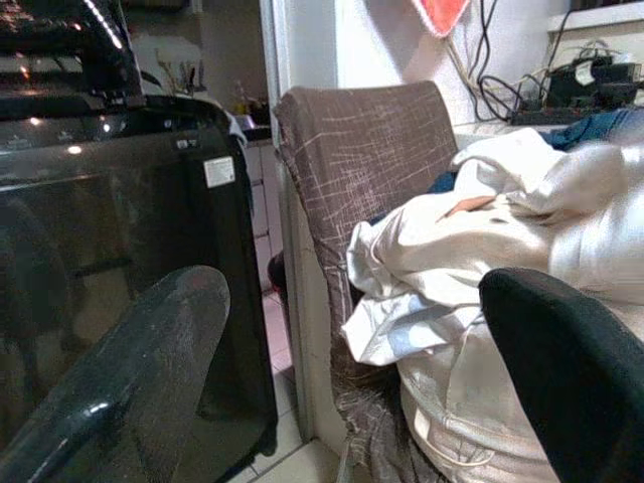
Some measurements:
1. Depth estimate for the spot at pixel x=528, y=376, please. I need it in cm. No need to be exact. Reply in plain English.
8 cm.
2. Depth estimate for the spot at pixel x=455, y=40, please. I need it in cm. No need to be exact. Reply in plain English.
84 cm.
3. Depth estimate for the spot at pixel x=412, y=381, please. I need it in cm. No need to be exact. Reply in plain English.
51 cm.
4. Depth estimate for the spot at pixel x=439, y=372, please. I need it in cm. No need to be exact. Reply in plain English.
46 cm.
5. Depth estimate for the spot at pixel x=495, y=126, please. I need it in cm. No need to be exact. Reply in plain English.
89 cm.
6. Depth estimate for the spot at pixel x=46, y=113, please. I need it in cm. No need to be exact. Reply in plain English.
88 cm.
